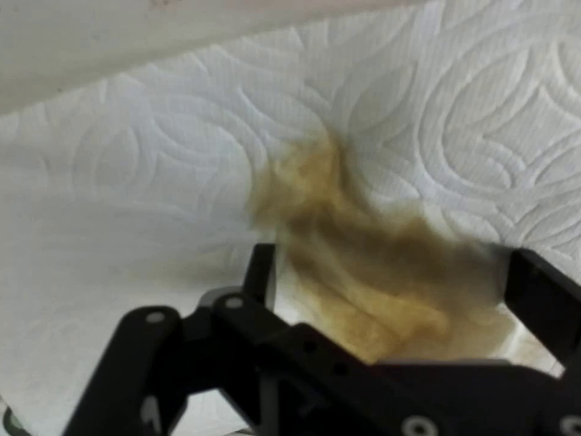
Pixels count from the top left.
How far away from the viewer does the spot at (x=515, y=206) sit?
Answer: ~13.8cm.
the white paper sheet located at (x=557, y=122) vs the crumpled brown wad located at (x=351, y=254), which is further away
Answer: The crumpled brown wad.
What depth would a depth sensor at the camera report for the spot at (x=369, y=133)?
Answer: ~13.0cm.
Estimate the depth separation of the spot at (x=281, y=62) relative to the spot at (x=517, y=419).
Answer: ~4.1cm.
